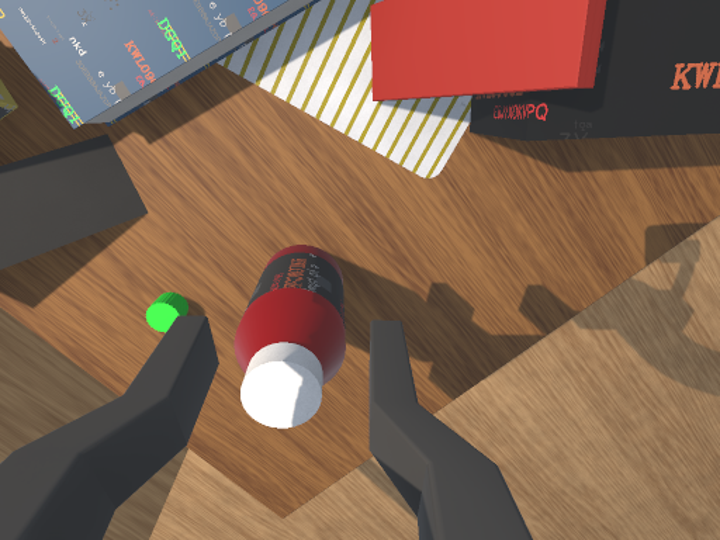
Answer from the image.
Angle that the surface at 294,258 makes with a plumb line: 0°
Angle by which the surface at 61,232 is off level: 27°
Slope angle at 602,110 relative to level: 0°
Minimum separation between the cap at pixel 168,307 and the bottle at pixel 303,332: 47 mm
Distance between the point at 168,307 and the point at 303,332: 115 mm
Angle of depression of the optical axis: 69°
